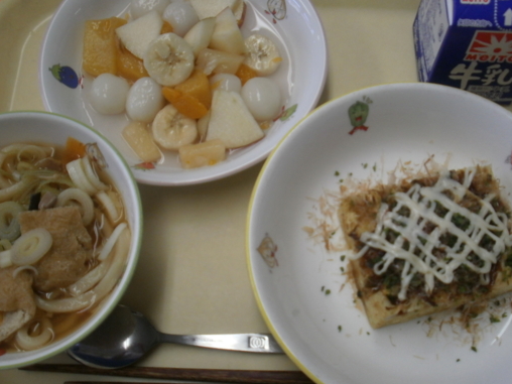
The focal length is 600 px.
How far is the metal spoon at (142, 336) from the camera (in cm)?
32.0
